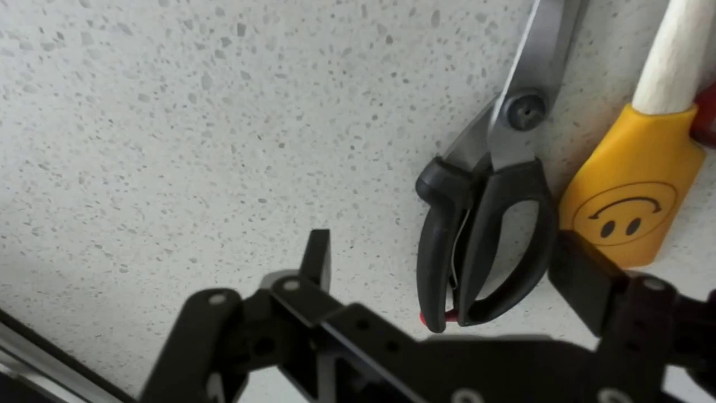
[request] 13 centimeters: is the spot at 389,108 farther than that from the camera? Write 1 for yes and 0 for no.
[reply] 1
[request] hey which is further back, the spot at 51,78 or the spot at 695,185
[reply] The spot at 695,185.
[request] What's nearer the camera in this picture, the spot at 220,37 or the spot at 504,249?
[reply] The spot at 220,37.
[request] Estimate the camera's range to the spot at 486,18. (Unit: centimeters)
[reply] 16.1 centimeters.
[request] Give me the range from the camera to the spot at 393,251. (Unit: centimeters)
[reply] 23.6 centimeters.
